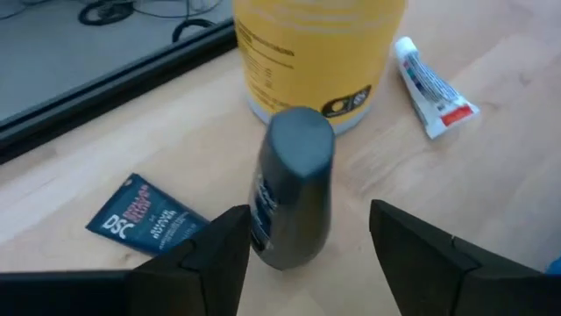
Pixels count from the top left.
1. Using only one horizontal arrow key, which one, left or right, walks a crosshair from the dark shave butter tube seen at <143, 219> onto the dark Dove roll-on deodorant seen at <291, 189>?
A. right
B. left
A
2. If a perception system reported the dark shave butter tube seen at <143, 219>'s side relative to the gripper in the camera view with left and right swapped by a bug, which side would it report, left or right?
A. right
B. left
A
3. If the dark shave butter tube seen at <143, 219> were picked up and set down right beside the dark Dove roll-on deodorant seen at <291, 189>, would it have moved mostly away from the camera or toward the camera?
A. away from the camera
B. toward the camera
B
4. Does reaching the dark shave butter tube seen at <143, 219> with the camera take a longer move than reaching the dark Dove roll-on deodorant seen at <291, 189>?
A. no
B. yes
B
